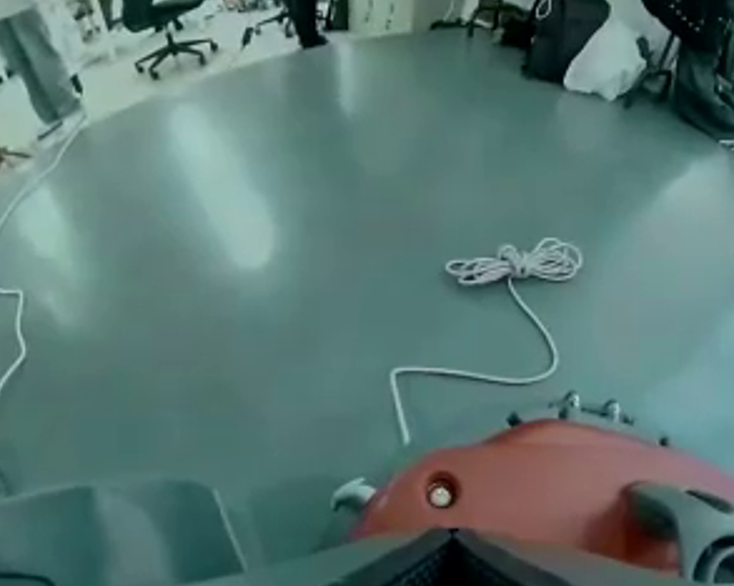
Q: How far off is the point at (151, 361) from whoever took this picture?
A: Measured from the camera, the point at (151, 361) is 64.5 cm away.
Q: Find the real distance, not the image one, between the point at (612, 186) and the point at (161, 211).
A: A straight line from the point at (612, 186) to the point at (161, 211) would be 119.8 cm long.
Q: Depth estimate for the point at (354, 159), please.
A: The distance from the camera to the point at (354, 159) is 102.3 cm.
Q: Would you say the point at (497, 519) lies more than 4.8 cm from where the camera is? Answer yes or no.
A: yes
